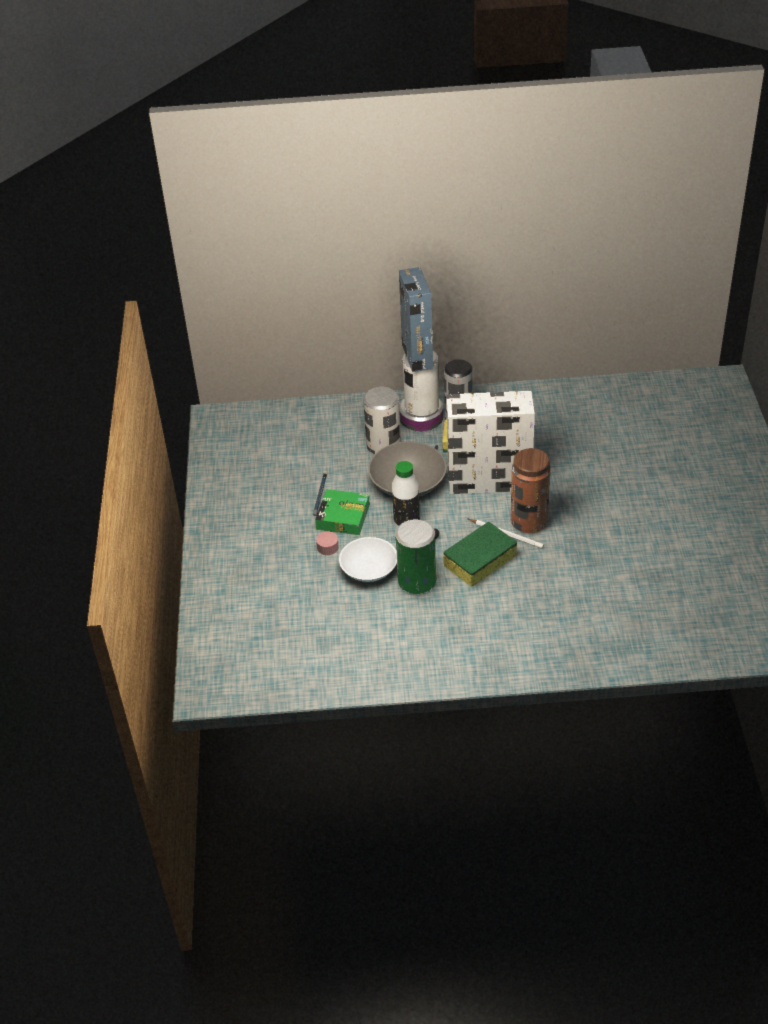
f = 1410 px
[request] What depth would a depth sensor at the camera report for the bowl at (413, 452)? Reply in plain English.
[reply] Roughly 2.63 m.
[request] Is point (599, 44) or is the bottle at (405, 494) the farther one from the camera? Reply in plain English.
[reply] Point (599, 44) is the more distant one.
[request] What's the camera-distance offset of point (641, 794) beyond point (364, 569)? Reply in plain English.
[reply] Around 0.47 m deeper.
